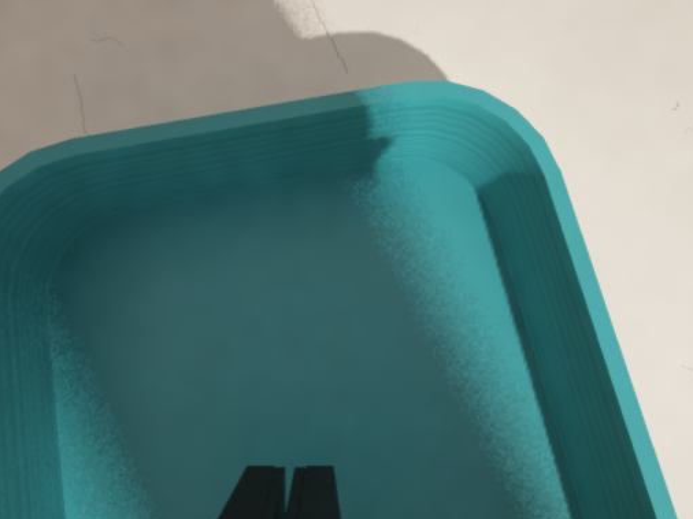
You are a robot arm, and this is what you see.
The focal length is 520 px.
Input: What's the range from the camera to point (533,433)?
Output: Around 5.5 inches
Input: What's the camera's distance to point (191,210)?
Output: Around 5.9 inches
Input: What's the range from the camera to the tray at pixel (311,321)?
Output: Around 5.7 inches
Input: Point (317,196) — depth?
Output: Around 6.0 inches
Input: What's the range from the camera to point (310,401)?
Output: Around 5.5 inches
Input: Please report the distance between the lens and point (401,296).
Output: Around 5.8 inches
Input: Guess how far point (400,244) is from the lens.
Output: Around 5.9 inches
Input: How far into the scene is point (403,510), counting from the camera?
Output: Around 5.3 inches
